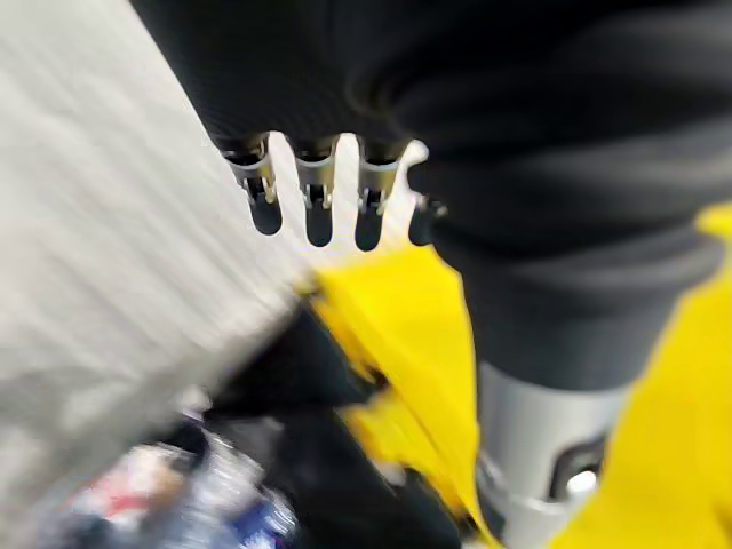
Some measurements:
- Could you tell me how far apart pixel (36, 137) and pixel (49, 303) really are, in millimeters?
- 244 millimeters
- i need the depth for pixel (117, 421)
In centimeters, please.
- 48.7 centimeters
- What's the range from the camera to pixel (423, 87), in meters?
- 0.048 meters
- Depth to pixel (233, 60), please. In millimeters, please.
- 61 millimeters
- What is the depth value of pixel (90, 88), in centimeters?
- 57.4 centimeters
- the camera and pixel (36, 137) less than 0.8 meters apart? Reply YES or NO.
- YES
